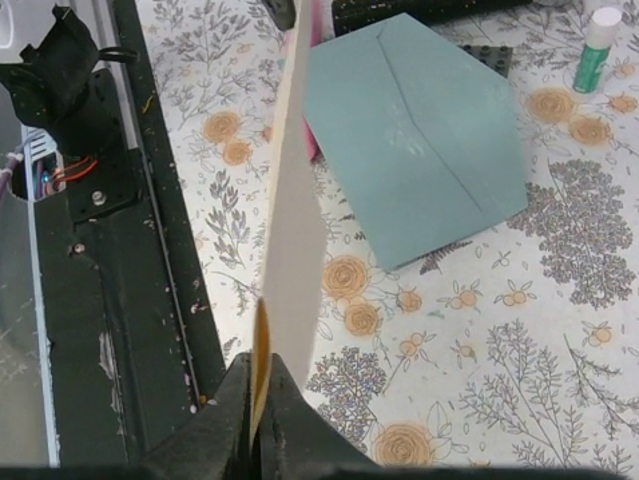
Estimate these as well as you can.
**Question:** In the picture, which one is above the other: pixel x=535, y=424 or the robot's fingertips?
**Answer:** The robot's fingertips appear above pixel x=535, y=424 in the picture.

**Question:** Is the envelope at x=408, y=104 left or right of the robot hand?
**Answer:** Right, no doubt.

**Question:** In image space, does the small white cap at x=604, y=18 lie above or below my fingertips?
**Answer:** In the photo, the small white cap at x=604, y=18 is above the fingertips.

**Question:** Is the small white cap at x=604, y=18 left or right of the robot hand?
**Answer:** Right, no doubt.

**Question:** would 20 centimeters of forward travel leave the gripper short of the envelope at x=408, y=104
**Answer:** yes

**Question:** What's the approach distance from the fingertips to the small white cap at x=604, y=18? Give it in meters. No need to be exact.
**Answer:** Around 0.35 meters to go.

